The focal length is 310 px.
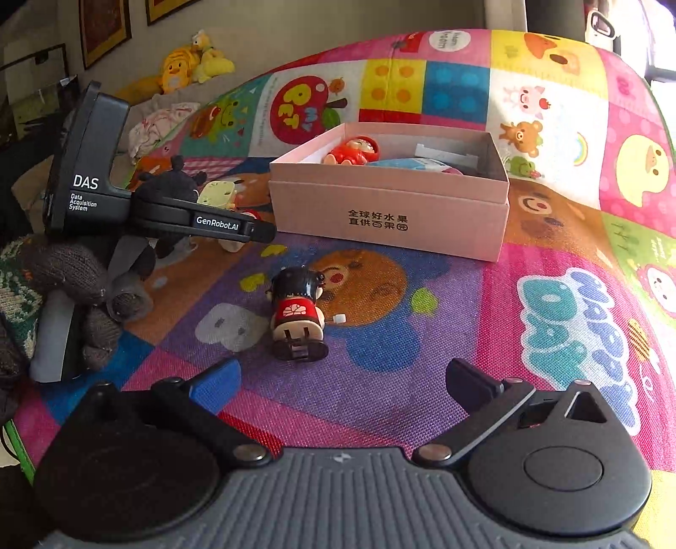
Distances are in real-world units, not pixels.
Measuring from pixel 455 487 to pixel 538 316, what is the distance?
0.174 m

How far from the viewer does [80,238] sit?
0.134 metres

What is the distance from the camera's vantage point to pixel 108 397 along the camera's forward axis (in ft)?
0.228

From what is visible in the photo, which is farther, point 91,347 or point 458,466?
point 91,347

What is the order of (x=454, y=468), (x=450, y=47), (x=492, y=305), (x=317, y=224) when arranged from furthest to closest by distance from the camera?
(x=450, y=47), (x=317, y=224), (x=492, y=305), (x=454, y=468)

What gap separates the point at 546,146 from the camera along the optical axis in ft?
1.179

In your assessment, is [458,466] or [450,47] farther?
[450,47]

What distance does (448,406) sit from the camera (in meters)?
0.144

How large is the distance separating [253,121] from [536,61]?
0.498 m

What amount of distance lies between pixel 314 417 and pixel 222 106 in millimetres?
624

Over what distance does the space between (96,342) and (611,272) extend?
0.414 m

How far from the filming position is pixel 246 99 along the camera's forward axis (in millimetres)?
510

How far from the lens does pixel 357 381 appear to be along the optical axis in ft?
0.532

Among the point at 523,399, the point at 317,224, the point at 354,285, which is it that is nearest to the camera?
the point at 523,399

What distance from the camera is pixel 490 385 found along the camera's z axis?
92 mm

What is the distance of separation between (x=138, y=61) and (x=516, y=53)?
6.693ft

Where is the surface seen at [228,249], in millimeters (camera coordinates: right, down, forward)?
(-104, -32, 275)

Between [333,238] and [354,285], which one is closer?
[354,285]

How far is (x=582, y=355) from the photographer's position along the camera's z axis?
0.147 meters

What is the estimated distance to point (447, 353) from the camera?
17.0 cm

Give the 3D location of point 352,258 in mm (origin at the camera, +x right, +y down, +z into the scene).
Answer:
(9, -21, 249)

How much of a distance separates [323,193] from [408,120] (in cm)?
27.3

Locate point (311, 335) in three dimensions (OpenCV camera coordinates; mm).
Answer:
(-16, 27, 168)
